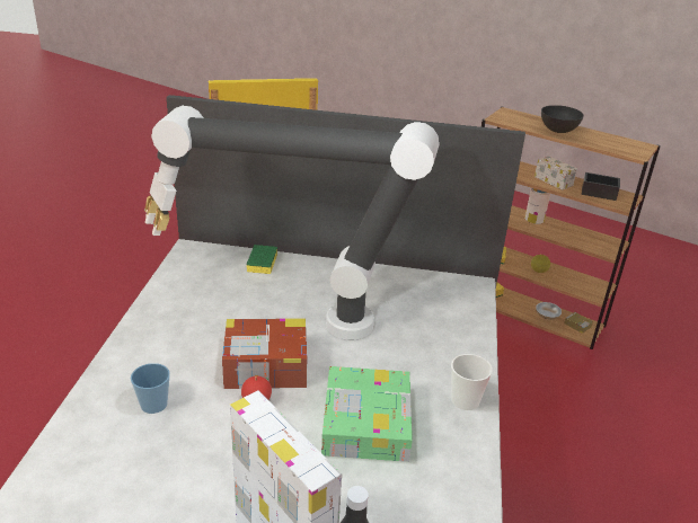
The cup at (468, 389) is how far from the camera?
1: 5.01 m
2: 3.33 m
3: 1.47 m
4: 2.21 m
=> 3
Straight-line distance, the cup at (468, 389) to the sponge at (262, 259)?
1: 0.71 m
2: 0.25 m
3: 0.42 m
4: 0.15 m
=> 1
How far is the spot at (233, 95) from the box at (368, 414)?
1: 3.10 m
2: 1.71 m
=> 2
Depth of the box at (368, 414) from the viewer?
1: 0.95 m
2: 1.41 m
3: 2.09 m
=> 2
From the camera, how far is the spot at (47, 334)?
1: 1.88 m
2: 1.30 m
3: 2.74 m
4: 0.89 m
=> 3
